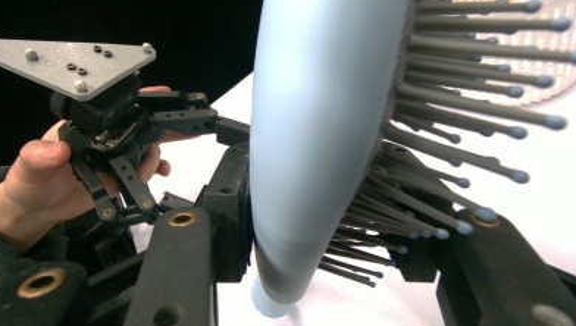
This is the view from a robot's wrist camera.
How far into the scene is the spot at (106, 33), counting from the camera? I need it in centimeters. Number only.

94.2

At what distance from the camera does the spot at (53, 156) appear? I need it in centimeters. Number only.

19.7

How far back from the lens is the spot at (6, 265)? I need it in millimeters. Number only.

256

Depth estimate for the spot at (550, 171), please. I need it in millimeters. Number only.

211

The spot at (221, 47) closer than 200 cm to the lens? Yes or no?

yes

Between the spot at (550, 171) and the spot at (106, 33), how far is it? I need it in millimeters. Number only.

1097

